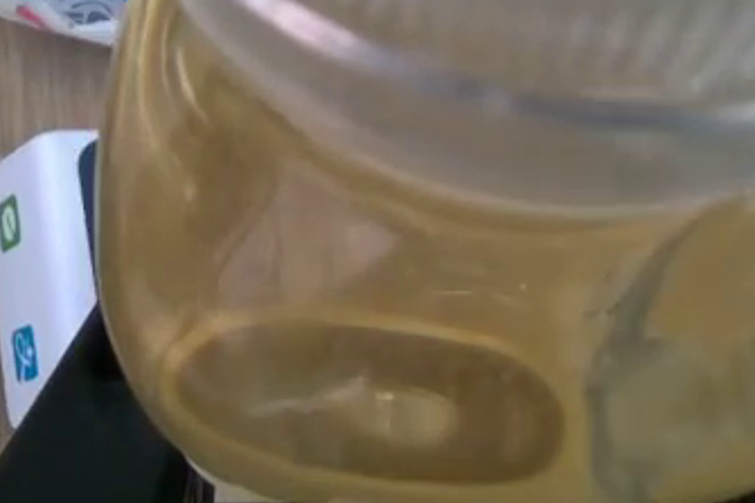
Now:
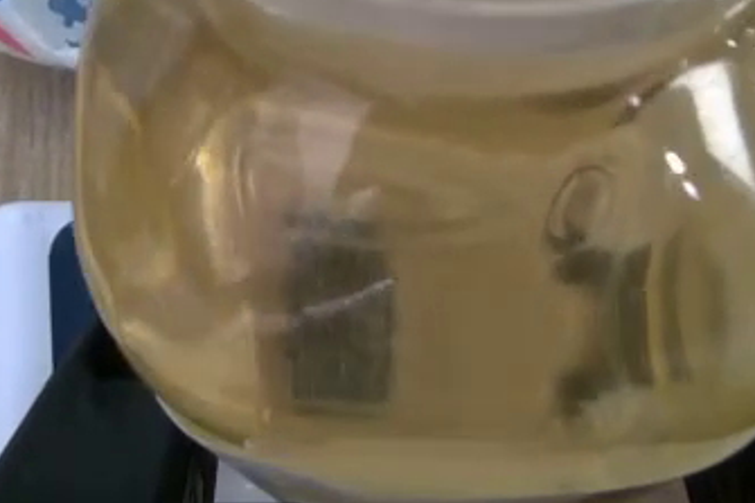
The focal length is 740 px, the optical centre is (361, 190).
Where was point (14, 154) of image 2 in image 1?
[30, 98]
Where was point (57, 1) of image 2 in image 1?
out of view
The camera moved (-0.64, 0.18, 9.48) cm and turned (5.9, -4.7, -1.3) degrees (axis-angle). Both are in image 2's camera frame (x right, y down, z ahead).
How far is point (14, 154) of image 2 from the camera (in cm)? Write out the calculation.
Same point in image 1: (30, 98)
Lens distortion: small
Corrected for the turn = (30, 98) rotated by (-5.9, 4.7, 1.3) degrees = (104, 170)
Shift in x = 104 - 14 = 90 px
Pixels from centre = 104 - 361 = -257 px
Depth = (focal length × move right - pixels from centre × move ahead) / shift = (740 × (-0.64) - (-257) × 9.48) / 90 = (-473.6 - (-2436.36)) / 90 = 1962.76 / 90 = 21.8 cm
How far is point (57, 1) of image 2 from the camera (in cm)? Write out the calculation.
Same point in image 1: out of view, so can't triangulate
Depth ≈ 23.4 cm
